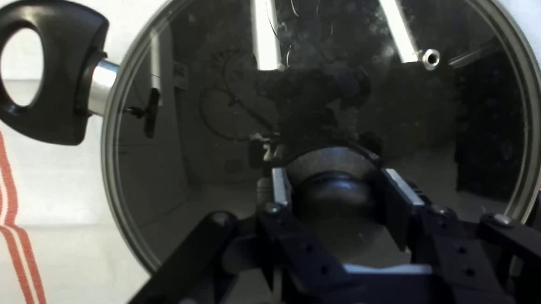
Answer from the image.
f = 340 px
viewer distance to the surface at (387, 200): 15.4 cm.
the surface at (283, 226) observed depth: 11.3 cm.
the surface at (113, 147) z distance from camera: 19.3 cm.
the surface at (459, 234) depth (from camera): 10.7 cm.
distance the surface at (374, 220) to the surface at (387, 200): 1.7 cm.
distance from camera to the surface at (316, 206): 14.0 cm.
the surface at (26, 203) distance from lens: 32.9 cm.
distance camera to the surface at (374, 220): 14.2 cm.
